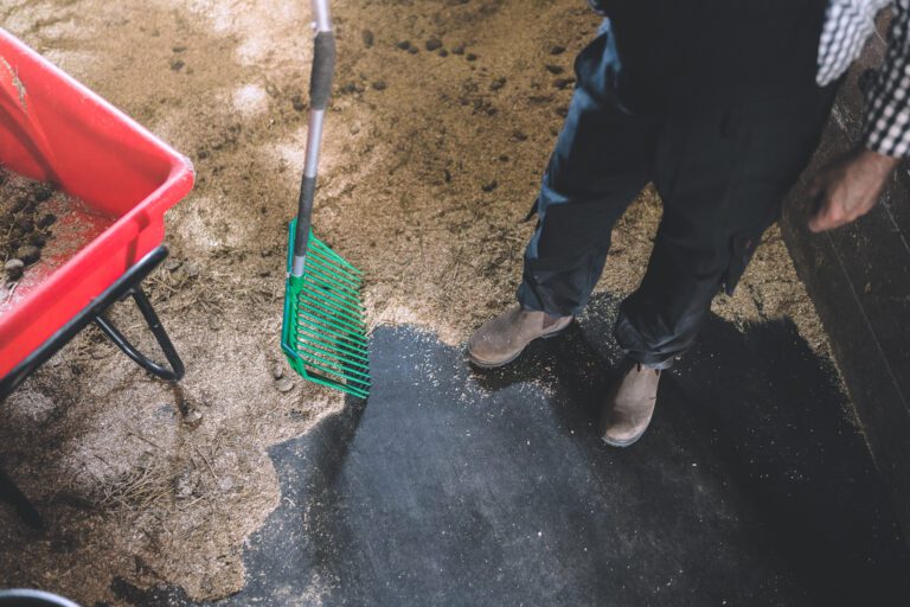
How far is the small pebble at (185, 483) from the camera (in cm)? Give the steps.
Edge pixels: (186, 471), (186, 498)
Physical size ≈ 7.6 cm
Apparent size = 498 - 471 = 27 px
Focal length ≈ 660 px
Depth = focal length · physical size / apparent size = 660 · 7.6 / 27 = 185.8 cm
